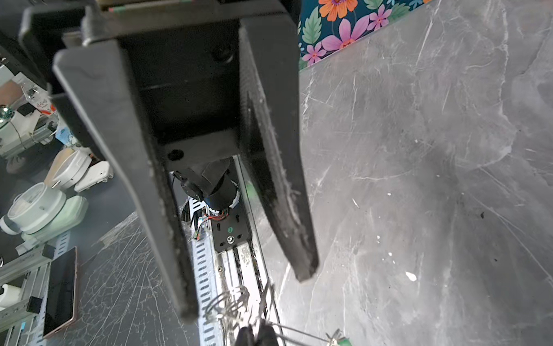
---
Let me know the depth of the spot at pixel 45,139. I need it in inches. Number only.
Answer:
38.9
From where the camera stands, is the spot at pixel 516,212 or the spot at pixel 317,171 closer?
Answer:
spot at pixel 516,212
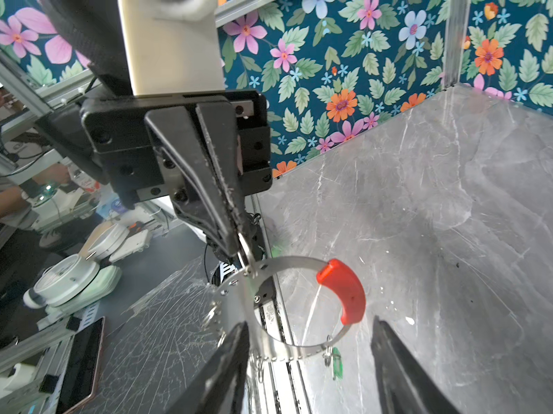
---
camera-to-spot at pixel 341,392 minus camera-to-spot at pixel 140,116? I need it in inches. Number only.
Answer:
8.1
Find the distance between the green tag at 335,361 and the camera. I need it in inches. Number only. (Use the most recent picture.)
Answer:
13.7
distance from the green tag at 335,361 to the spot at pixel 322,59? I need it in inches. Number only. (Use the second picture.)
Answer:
25.7
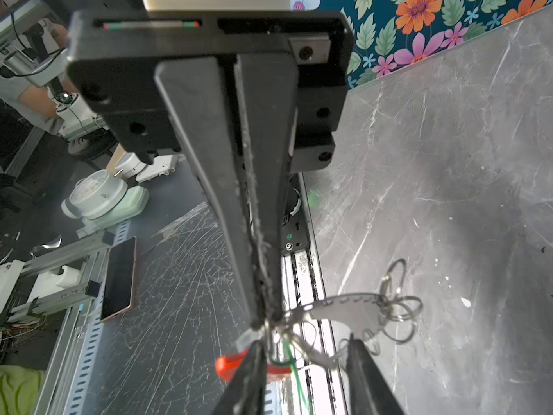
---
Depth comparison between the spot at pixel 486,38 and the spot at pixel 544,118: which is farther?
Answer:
spot at pixel 486,38
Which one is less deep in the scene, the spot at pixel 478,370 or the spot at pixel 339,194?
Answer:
spot at pixel 478,370
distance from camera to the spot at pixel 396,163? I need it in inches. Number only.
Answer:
18.5
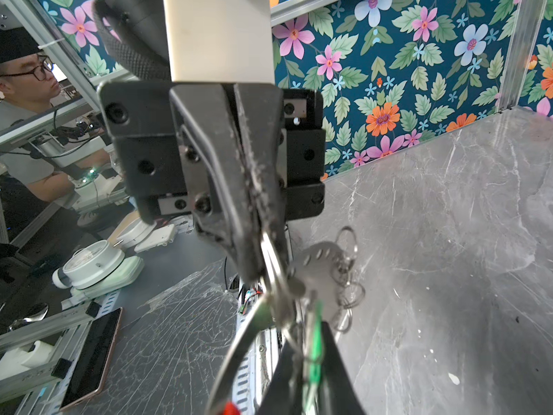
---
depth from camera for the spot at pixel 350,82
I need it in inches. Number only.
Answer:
22.9
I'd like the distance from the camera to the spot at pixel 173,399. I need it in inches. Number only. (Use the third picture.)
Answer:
17.5
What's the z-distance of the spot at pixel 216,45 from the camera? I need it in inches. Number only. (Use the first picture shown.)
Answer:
4.1
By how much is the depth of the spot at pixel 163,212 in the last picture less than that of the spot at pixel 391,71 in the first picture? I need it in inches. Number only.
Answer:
17.7
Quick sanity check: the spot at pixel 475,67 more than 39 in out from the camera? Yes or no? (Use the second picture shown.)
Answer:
No.
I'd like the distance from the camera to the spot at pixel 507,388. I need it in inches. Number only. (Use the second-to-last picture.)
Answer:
10.8
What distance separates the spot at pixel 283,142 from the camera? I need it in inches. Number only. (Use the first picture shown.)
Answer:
3.5
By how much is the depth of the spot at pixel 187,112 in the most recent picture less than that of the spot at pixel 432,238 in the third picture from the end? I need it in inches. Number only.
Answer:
12.5
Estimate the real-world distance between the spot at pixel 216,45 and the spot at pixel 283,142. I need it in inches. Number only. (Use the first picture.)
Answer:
1.8
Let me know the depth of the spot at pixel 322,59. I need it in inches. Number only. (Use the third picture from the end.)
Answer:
24.2
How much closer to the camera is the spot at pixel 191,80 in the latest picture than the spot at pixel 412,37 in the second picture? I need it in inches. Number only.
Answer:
19.6
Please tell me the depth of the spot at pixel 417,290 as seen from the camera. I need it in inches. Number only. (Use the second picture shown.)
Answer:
14.3
